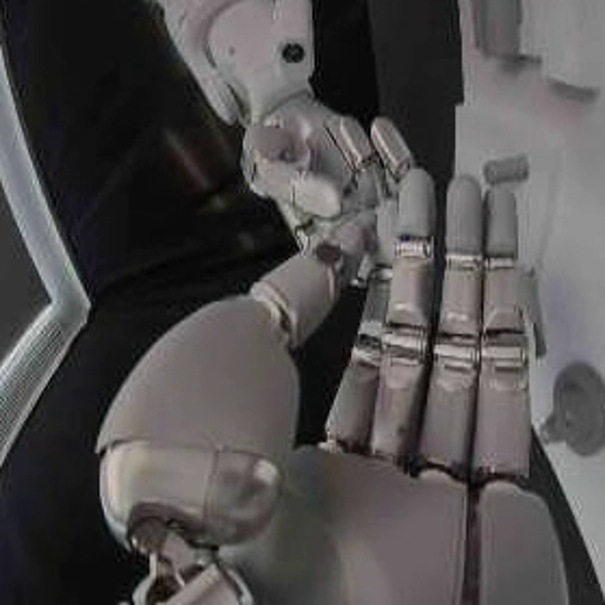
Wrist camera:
Which of the point at (98,389) and the point at (556,365) is the camera farther from? Reply in plain English.
Answer: I'd go with the point at (98,389).
am i right that the point at (53,302) is further from camera than the point at (109,209)
True or false?
Answer: true
Give me the depth of the point at (220,243). Reply in plain English.
Answer: 1.73 m, roughly.
What depth does the camera see the point at (541,400) at? Reply in plain English.
Answer: Looks like 0.22 m.
Can you tell how far the point at (168,309) is from the camera? Reply in plain English.
Answer: Its depth is about 1.90 m.
Estimate the distance that separates the point at (109,209) and the point at (220,243). Reply in plain English.
Answer: That's roughly 0.74 m.
